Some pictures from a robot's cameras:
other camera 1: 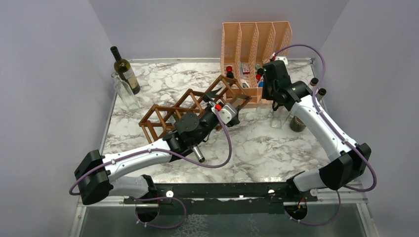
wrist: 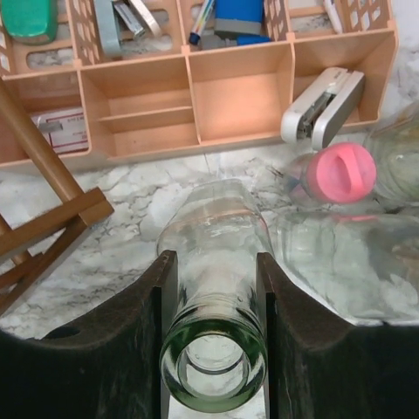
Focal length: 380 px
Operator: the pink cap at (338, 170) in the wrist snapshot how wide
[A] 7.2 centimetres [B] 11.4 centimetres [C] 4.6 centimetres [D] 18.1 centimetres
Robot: [C]
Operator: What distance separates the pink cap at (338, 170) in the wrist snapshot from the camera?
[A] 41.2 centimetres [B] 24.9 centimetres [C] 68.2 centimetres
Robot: [B]
